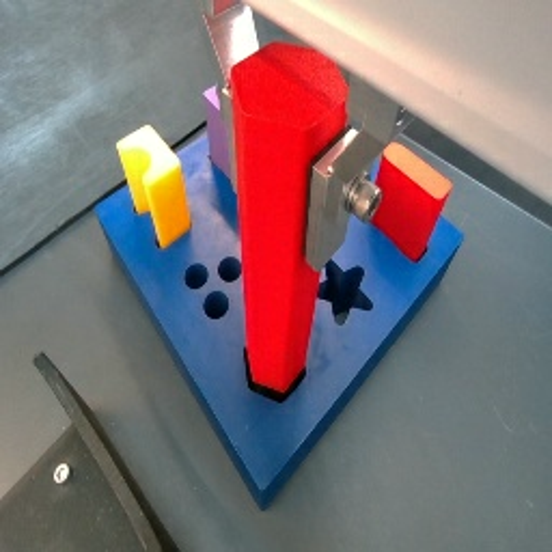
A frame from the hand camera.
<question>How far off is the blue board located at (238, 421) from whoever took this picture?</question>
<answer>about 20.9 cm</answer>
